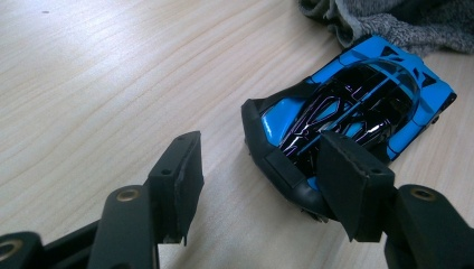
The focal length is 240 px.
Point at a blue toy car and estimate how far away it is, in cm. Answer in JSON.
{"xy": [373, 98], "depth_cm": 13.3}
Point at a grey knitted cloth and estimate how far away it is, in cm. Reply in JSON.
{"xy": [425, 25], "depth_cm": 19.4}
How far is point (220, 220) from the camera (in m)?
0.120
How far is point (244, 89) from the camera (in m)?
0.162
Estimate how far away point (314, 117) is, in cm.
12.3
